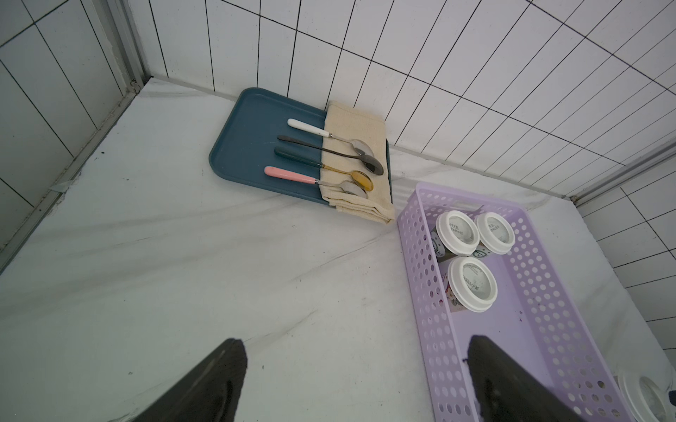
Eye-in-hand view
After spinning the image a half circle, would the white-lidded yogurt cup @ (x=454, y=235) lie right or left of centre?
Left
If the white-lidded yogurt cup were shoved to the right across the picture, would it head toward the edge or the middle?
The edge
